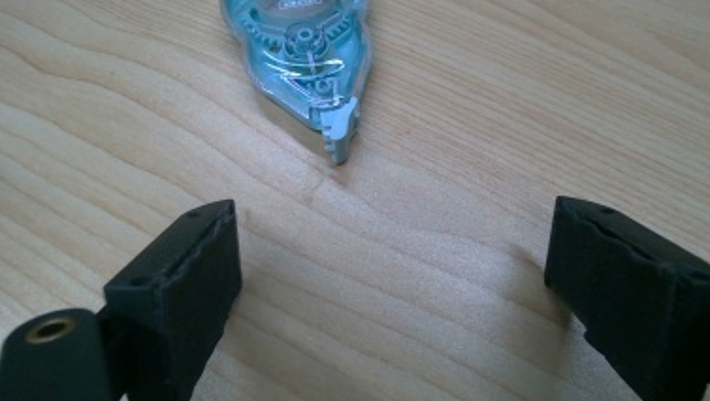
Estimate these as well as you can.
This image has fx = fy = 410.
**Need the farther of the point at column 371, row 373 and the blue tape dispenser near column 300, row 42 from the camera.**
the blue tape dispenser near column 300, row 42

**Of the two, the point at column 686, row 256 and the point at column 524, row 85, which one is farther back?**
the point at column 524, row 85

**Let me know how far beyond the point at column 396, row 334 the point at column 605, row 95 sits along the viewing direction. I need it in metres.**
0.034 meters

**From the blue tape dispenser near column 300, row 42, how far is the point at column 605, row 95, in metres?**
0.100 meters

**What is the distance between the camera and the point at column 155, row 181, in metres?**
0.118 meters

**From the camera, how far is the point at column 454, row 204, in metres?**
0.114 meters

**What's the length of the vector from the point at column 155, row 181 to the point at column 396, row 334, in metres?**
0.079 meters

